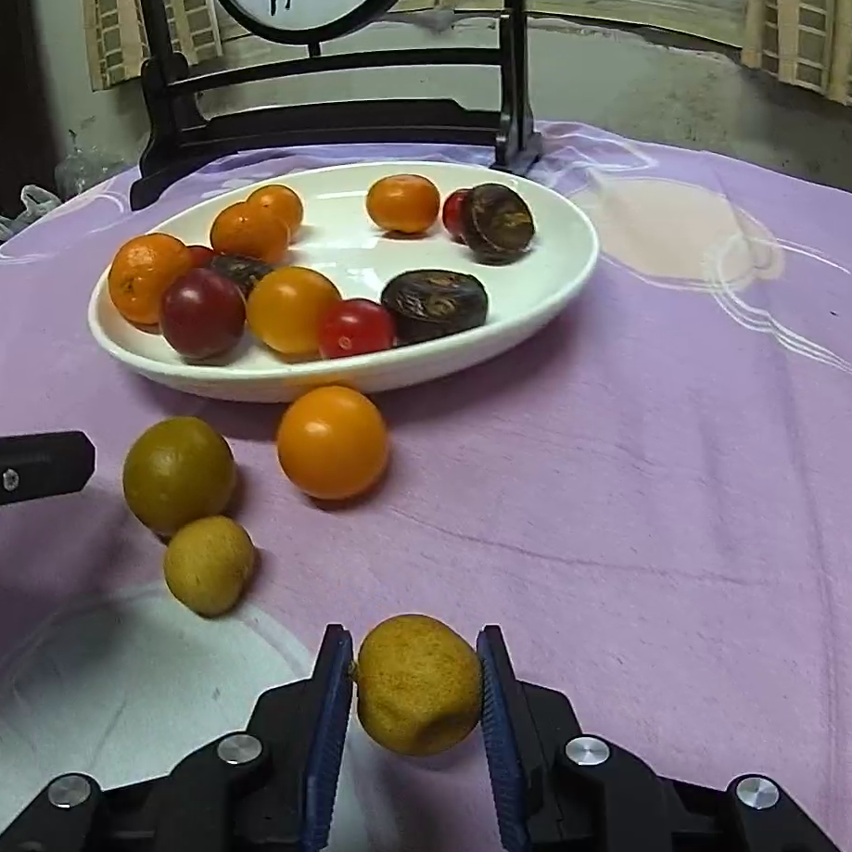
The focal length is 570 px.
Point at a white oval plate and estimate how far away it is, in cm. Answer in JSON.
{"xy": [336, 240], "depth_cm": 31.7}
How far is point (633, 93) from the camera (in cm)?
75.7
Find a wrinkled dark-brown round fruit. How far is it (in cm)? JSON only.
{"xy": [496, 215], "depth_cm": 26.2}
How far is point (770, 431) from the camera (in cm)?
19.3
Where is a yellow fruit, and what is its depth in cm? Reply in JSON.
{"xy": [419, 697], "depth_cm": 10.2}
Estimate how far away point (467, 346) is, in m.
0.184
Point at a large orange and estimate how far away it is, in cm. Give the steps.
Pixel: (331, 433)
Edge pixels: (332, 386), (332, 500)
Span in the image = 500 - 386 = 114 px
True span ≈ 3.5 cm
Distance = focal length × true span / span in the image = 570 × 3.5 / 114 = 17.5 cm
